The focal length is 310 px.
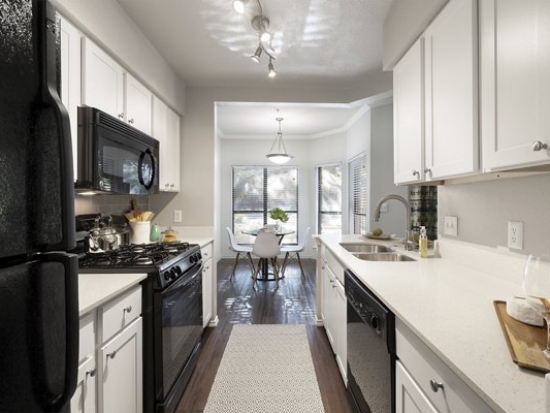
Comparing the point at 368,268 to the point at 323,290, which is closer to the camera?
the point at 368,268

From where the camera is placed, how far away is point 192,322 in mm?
2321

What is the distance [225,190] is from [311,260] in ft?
7.53

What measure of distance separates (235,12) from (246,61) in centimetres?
71

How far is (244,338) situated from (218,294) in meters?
1.40

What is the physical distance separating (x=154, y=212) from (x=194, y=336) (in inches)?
58.7

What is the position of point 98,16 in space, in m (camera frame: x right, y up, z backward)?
(-1.02, 1.10, -1.83)

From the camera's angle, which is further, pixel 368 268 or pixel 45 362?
pixel 368 268

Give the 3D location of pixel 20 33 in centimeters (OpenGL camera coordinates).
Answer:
(-46, 31, -58)

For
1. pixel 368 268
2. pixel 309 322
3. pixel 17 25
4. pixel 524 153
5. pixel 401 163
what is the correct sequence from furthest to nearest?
1. pixel 309 322
2. pixel 401 163
3. pixel 368 268
4. pixel 524 153
5. pixel 17 25

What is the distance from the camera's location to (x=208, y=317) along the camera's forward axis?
3087mm

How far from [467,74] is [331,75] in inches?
84.1

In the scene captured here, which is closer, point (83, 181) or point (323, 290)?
point (83, 181)

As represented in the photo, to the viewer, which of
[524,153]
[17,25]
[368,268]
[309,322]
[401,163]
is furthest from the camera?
[309,322]

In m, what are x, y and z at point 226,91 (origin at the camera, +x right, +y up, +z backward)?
(-0.52, 1.25, -3.42)

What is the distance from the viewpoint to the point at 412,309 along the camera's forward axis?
106cm

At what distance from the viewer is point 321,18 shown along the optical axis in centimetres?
224

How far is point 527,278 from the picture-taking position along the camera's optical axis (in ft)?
3.15

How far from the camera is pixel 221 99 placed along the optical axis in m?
3.42

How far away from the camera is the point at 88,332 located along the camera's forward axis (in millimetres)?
1199

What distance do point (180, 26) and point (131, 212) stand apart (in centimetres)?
157

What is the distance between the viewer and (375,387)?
4.37 ft

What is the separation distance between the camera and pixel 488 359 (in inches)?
28.7
